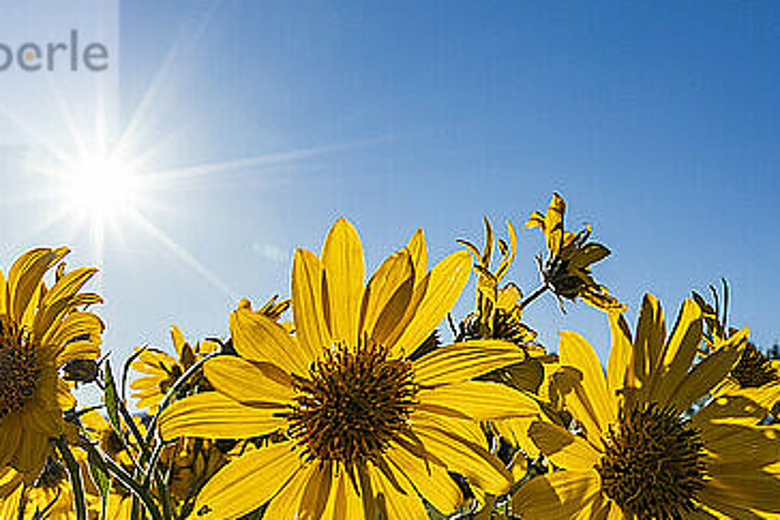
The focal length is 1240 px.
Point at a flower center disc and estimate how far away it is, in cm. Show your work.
Location: (352, 405)
Endpoints: (301, 444), (410, 364)
Size in pixels = √((410 − 301)² + (444 − 364)²) = 135 px
Real size ≈ 2.8 cm
Depth = focal length × real size / size in pixels = 1240 × 2.8 / 135 = 25.7 cm
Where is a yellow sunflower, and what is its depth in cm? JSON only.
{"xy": [350, 409], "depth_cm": 26.0}
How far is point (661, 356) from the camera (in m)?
0.266
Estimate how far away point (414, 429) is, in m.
0.262
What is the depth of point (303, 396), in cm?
26.1
